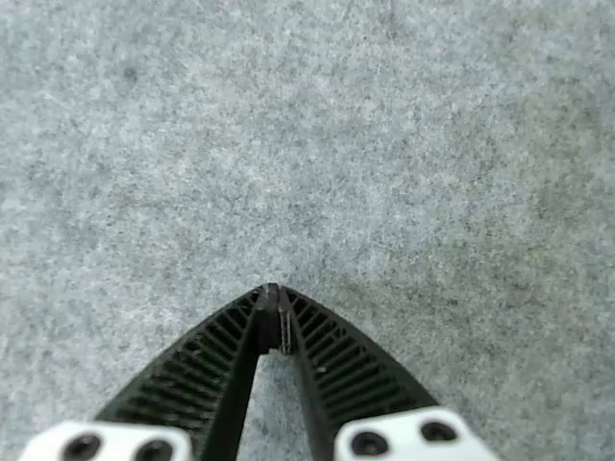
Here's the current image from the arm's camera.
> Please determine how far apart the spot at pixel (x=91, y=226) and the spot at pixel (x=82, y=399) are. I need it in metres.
0.058m.
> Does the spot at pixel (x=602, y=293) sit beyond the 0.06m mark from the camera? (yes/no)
Yes.
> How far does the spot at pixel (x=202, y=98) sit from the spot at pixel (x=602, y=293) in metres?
0.140m.
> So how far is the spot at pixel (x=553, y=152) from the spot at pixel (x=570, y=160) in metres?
0.005m.
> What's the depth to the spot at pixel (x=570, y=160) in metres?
0.133m.
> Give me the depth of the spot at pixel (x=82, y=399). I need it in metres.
0.145m.
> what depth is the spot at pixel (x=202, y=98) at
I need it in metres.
0.152m.
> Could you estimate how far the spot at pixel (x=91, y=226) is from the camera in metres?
0.152m.
